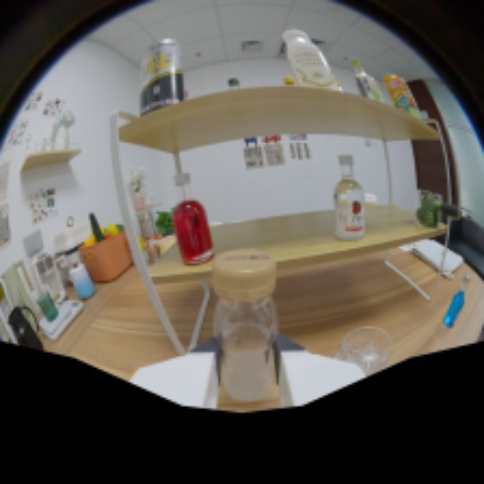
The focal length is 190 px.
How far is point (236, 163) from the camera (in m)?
1.85
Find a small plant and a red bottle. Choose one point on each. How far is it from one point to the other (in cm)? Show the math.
Small plant: at (165, 223), depth ≈ 130.5 cm
Red bottle: at (193, 232), depth ≈ 19.0 cm
Offset in the image plane ≈ 53.1 cm
Depth offset = 130.5 - 19.0 = 111.5 cm
Distance = √(offset in the image plane² + depth offset²) = √(53.1² + 111.5²) = 123.5 cm
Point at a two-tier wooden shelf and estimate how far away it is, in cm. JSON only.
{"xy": [281, 109], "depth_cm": 16.8}
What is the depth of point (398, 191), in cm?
185.1
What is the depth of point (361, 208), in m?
0.18
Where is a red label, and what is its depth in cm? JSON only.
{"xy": [348, 204], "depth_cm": 17.9}
